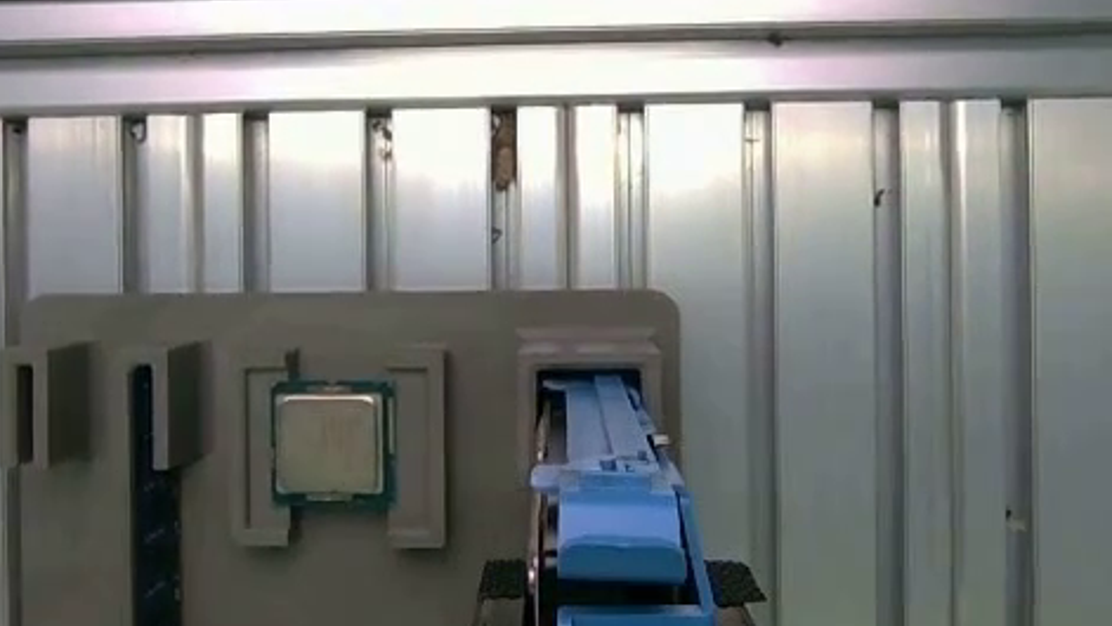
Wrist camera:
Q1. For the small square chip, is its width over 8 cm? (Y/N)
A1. N

